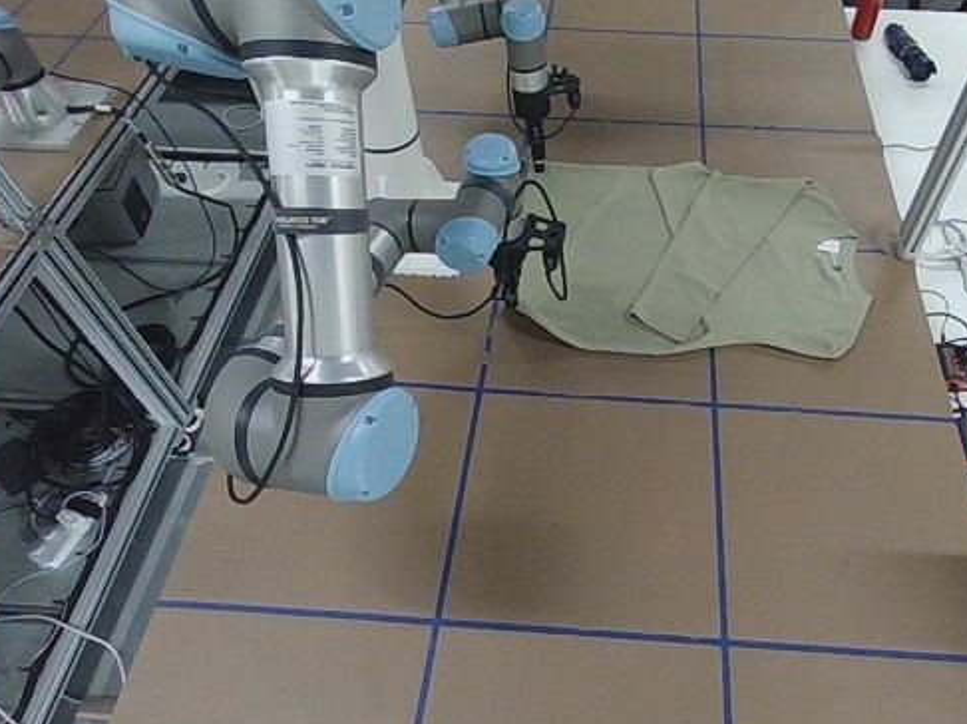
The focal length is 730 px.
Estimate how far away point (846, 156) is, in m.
1.633
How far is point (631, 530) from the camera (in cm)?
110.3
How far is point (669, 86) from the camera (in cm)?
179.1
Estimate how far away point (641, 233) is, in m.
1.481
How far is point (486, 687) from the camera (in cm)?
97.4
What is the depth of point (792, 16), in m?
1.991
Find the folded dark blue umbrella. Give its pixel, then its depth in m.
(918, 64), 1.971 m
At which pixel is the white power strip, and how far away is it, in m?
(62, 542), 1.862 m
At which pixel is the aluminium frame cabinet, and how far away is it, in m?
(92, 370), 2.079 m
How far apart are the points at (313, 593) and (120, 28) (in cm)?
71.6
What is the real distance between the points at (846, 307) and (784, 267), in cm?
14.5
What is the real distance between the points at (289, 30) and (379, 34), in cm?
7.3
